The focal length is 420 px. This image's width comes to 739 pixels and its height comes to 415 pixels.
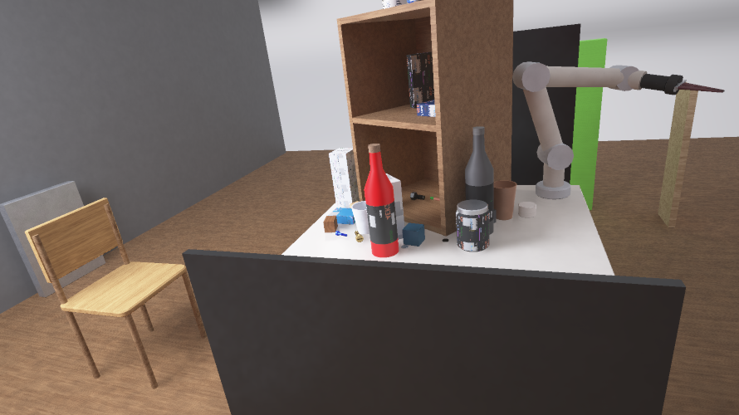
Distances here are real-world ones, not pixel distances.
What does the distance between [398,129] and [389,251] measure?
572 mm

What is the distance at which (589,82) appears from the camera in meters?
1.36

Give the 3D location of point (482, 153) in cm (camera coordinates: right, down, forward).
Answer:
(30.3, -14.5, 110.9)

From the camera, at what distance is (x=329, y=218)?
4.333 ft

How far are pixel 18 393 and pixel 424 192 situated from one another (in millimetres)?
2310

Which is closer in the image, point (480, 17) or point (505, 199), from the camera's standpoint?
point (480, 17)

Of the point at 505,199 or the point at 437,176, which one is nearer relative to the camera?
the point at 505,199

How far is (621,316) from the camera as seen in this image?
616 millimetres

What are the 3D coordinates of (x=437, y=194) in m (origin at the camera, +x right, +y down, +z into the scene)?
(0.241, -0.045, 1.475)

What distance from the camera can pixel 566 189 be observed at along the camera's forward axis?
4.433 feet

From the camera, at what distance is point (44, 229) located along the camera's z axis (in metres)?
1.91

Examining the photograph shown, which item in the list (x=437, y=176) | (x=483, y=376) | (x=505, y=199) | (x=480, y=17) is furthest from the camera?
(x=437, y=176)

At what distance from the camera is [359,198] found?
1490 millimetres

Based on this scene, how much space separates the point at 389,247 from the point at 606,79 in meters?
0.96

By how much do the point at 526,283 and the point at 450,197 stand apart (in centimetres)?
54.7

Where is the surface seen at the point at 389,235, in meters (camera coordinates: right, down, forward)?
(0.055, 0.074, 1.099)

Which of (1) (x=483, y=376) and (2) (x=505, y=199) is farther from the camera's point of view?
(2) (x=505, y=199)

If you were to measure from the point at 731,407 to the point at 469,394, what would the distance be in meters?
1.54

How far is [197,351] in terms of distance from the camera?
2272mm

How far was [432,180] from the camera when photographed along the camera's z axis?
162.8cm

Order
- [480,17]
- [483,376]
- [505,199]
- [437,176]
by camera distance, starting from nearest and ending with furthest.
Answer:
[483,376] < [480,17] < [505,199] < [437,176]

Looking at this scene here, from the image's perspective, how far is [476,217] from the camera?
1053 mm

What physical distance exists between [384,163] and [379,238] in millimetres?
476
